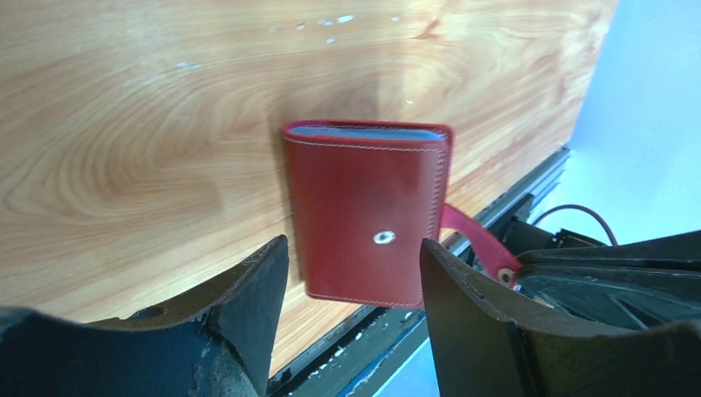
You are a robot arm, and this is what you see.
**Question:** How far away is the snapped-shut card holder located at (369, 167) from the hand's fingertips?
A. 1.6 centimetres B. 0.7 centimetres C. 3.5 centimetres
**Answer:** C

